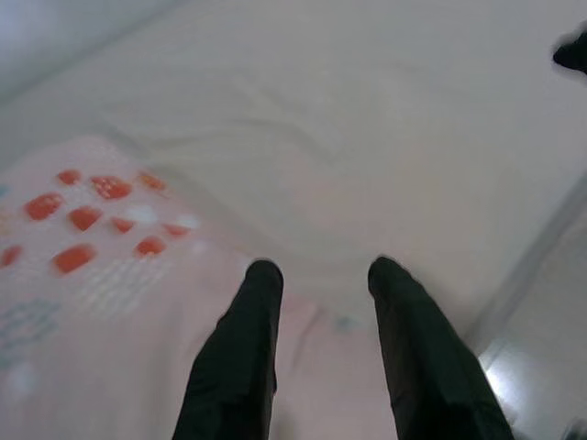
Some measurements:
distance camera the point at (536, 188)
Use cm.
It's about 45.8 centimeters away.

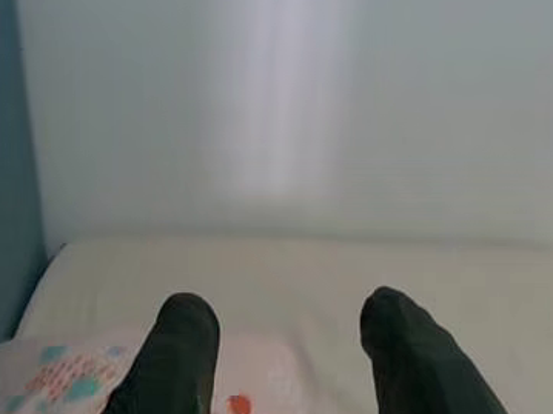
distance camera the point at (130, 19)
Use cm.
It's about 86.6 centimeters away.

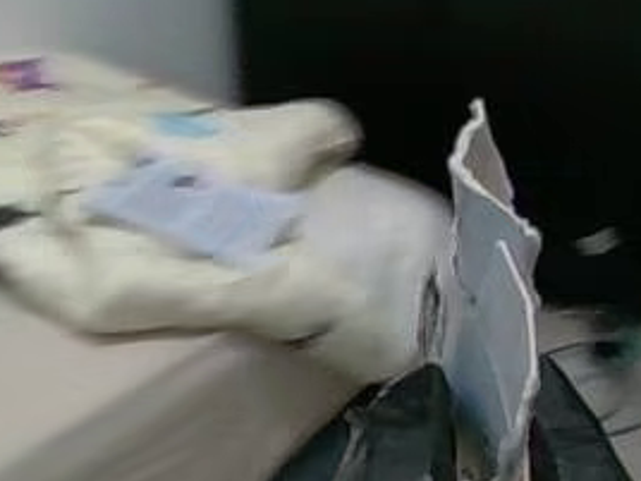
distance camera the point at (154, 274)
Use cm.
It's about 95.5 centimeters away.

